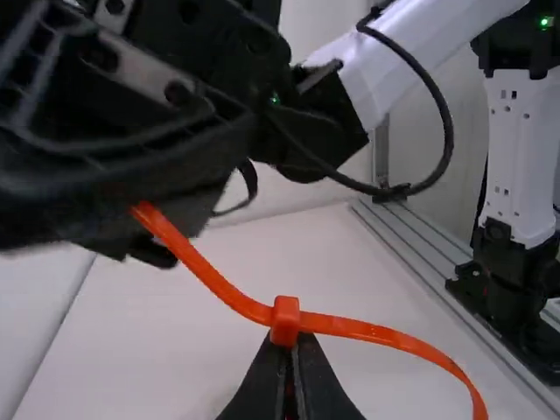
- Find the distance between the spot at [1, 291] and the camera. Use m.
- 0.539 m
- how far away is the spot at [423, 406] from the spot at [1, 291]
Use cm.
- 64.5 cm
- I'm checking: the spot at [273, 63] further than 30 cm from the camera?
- no
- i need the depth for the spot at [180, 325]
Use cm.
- 59.6 cm
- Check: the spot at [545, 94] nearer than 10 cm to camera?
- no
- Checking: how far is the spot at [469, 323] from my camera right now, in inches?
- 20.0 in
